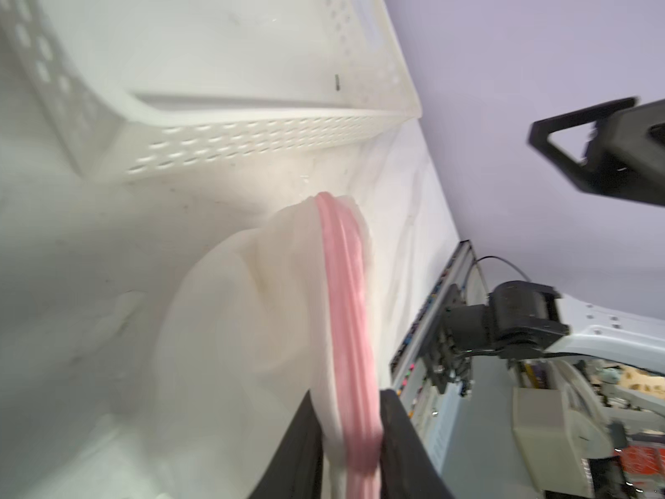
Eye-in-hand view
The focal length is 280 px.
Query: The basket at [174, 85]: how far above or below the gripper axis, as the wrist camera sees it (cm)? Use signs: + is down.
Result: -9.3
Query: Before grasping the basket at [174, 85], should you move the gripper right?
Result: no
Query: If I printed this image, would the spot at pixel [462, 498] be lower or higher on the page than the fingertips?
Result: lower
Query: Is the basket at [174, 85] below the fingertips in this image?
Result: no
